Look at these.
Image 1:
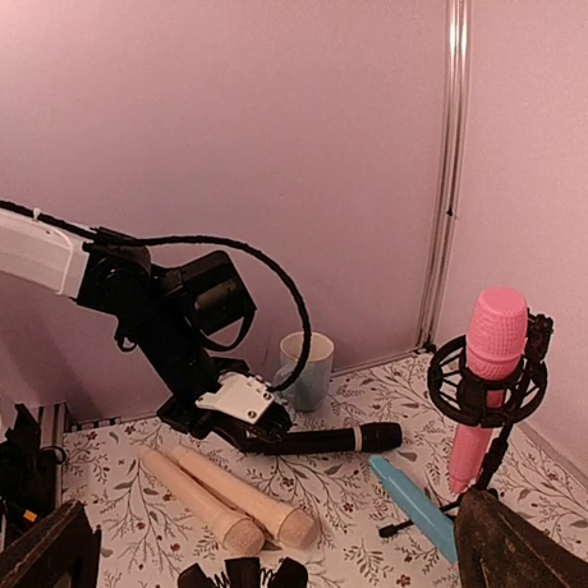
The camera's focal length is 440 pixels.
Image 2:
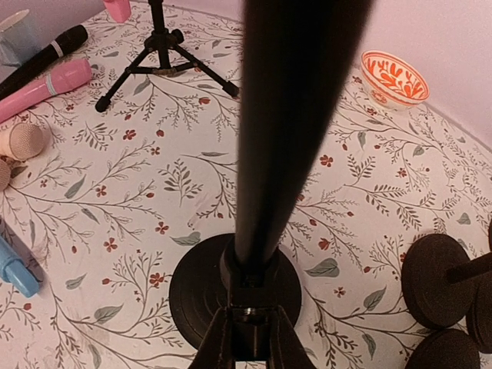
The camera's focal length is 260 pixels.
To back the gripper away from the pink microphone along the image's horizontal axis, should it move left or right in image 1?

Left

